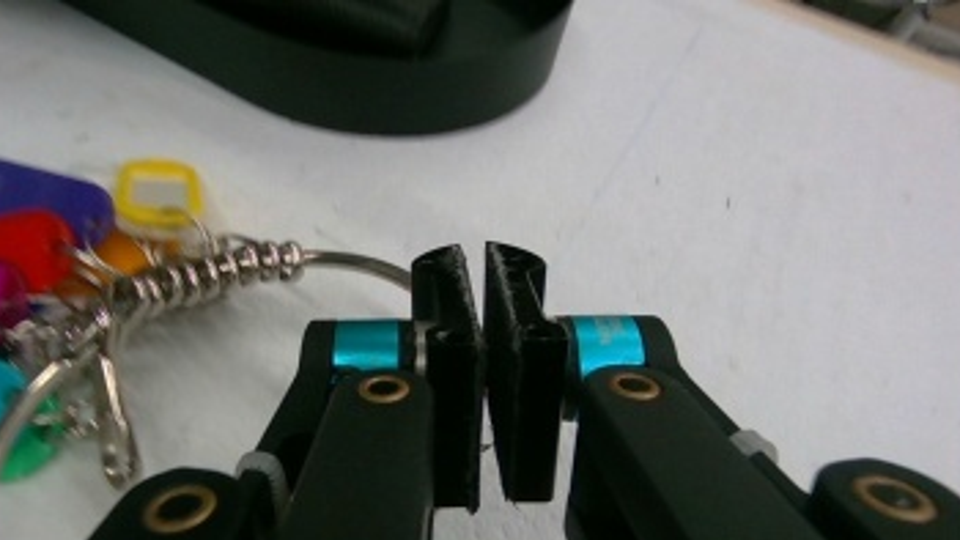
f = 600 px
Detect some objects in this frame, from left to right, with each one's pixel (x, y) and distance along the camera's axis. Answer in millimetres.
1. colorful plastic key tag: [122, 253]; 147 mm
2. colorful plastic key tag: [149, 193]; 168 mm
3. black plastic tray: [484, 61]; 191 mm

